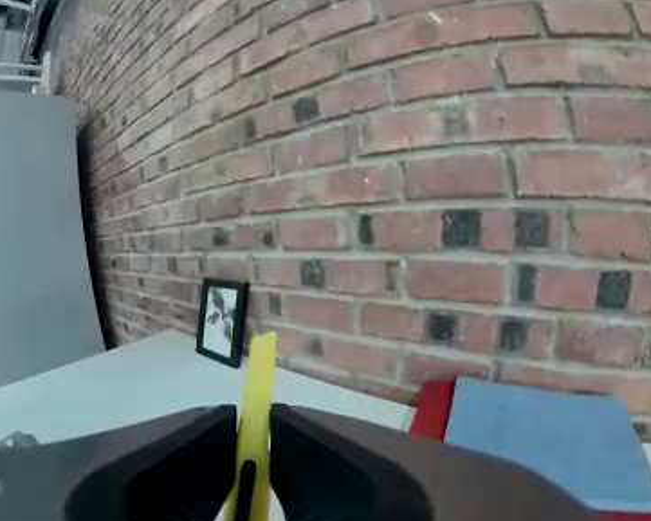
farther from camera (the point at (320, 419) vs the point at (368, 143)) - The point at (368, 143).
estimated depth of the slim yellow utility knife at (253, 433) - 9.6 centimetres.
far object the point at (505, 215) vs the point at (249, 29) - The point at (249, 29).
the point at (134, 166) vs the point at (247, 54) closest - The point at (247, 54).
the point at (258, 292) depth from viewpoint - 44.7 centimetres.
